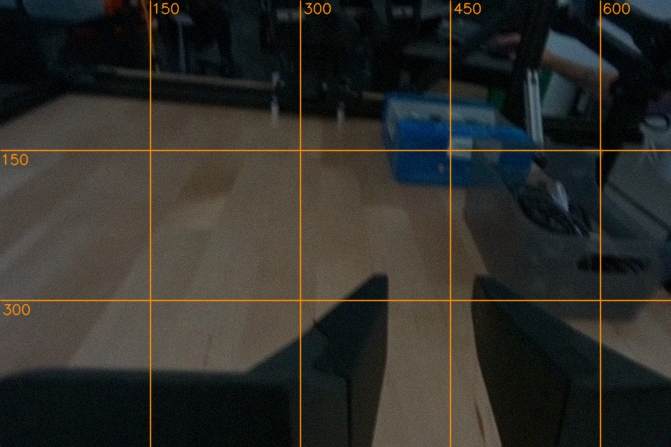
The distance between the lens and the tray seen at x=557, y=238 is 294 mm.
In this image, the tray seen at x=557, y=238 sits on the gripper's right.
